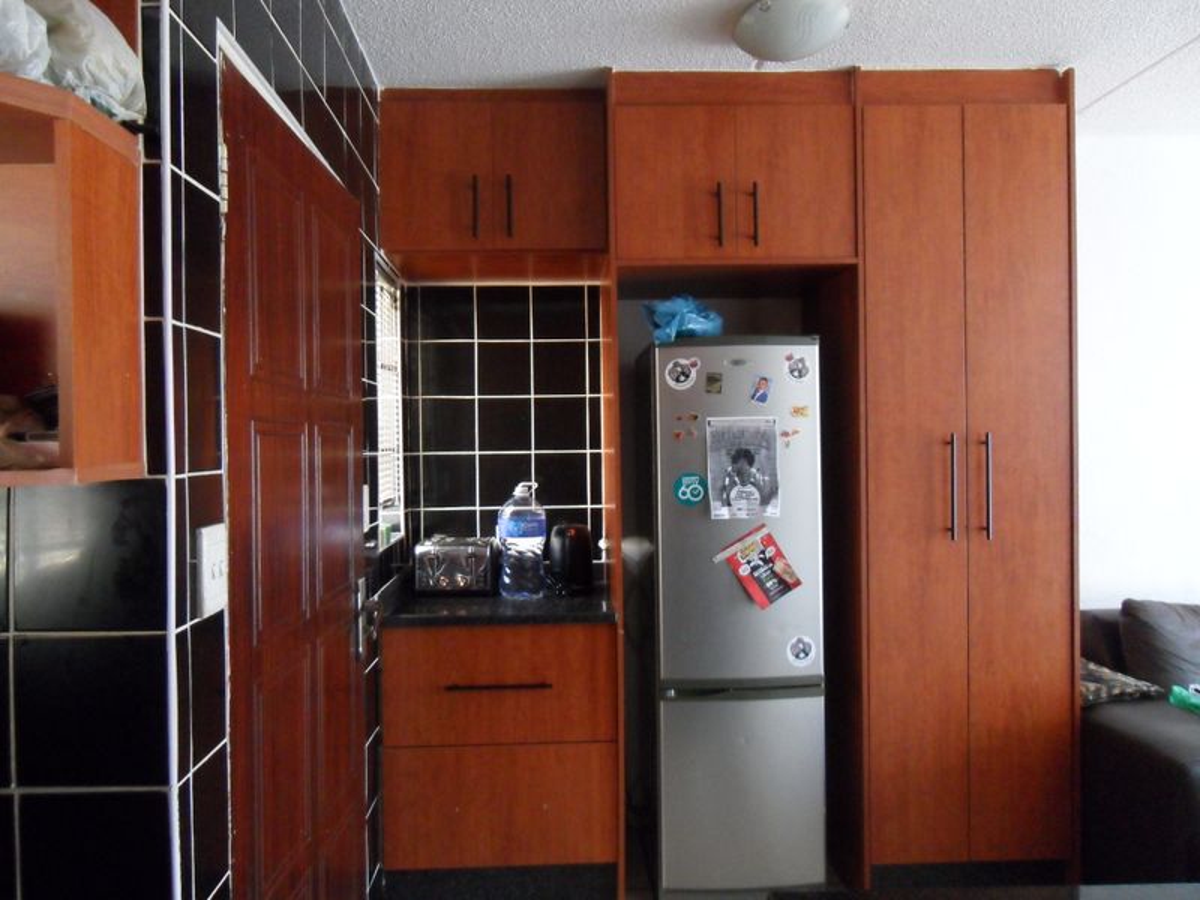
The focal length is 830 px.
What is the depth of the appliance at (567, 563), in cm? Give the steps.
Edge pixels: (570, 523), (570, 595)
Physical size ≈ 25.3 cm
Size in the image = 595 - 523 = 72 px
Distance from the camera = focal length · physical size / size in the image = 830 · 25.3 / 72 = 291.7 cm
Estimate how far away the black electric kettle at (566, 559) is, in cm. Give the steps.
Edge pixels: (568, 523), (572, 595)
Physical size ≈ 25.1 cm
Size in the image = √((572 - 568)² + (595 - 523)²) = 72 px
Distance from the camera = focal length · physical size / size in the image = 830 · 25.1 / 72 = 289.3 cm
